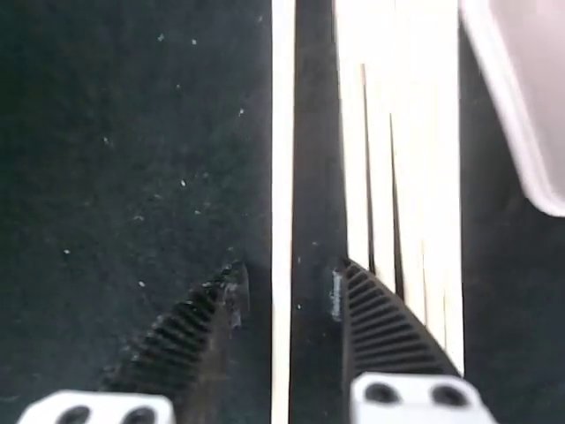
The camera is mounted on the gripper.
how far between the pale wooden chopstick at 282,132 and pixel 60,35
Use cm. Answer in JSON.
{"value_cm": 6.3}
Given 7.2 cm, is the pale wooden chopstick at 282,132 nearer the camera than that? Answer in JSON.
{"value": false}
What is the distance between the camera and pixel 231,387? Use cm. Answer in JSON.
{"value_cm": 14.7}
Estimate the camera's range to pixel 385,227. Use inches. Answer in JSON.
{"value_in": 5.0}
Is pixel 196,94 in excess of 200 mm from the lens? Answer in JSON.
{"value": false}
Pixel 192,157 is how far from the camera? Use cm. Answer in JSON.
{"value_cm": 11.6}
